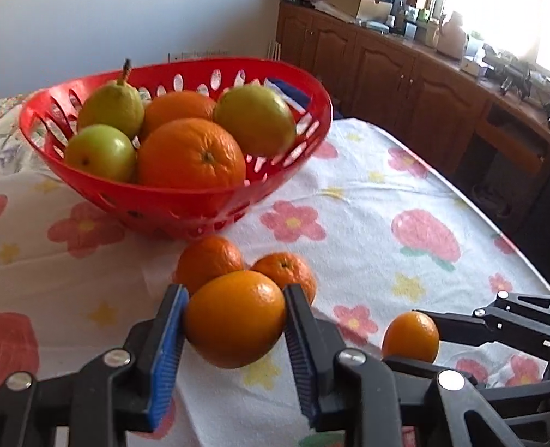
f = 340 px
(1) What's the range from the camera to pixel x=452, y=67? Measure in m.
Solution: 1.148 meters
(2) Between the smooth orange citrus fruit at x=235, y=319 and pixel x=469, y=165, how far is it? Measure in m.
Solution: 1.506 meters
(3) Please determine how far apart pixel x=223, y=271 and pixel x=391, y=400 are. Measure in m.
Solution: 0.145 meters
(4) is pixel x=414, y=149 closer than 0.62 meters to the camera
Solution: No
